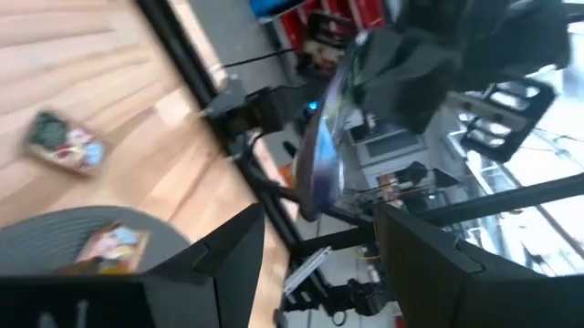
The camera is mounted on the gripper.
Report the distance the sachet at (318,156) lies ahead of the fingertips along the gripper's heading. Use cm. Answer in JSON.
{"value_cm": 2.5}
